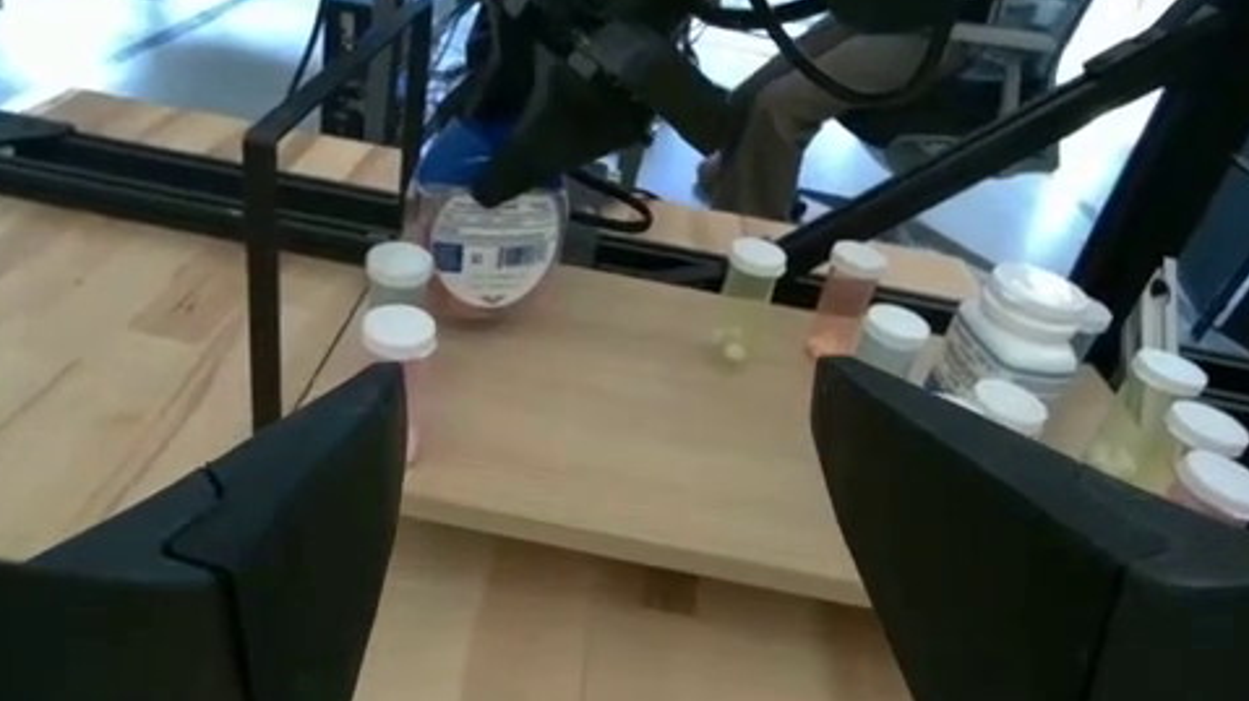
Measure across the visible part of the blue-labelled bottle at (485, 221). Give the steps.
Actual size ≈ 7.4 cm
Opposite edges: (406, 214), (565, 229)
Apparent size = sqrt((565 - 406)^2 + (229 - 214)^2) = 160 px
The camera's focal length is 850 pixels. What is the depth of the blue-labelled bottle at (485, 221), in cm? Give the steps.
Distance from the camera = focal length * actual size / apparent size = 850 * 7.4 / 160 = 39.3 cm
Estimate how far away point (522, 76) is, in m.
0.39
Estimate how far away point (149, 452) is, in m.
0.38
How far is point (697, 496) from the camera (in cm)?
33.9
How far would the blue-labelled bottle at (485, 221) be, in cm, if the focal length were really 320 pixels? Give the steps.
Distance from the camera = focal length * actual size / apparent size = 320 * 7.4 / 160 = 14.8 cm
